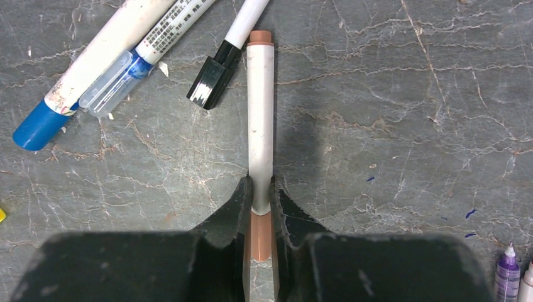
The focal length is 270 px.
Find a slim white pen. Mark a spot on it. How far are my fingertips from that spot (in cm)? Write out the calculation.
Where the fingertips would meet: at (262, 182), depth ≈ 15.0 cm
Slim white pen: at (259, 48), depth ≈ 12.5 cm
Forward = object depth − fingertip depth = 12.5 − 15.0 = -2.5 cm
Right of the fingertips ≈ -0.1 cm
Down from the fingertips ≈ -6.4 cm
Distance = √(forward² + right² + down²) = √((-2.5)² + (-0.1)² + (-6.4)²) = 6.9 cm
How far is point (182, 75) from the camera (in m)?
0.142
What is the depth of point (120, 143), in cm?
15.5
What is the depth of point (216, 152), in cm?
15.2
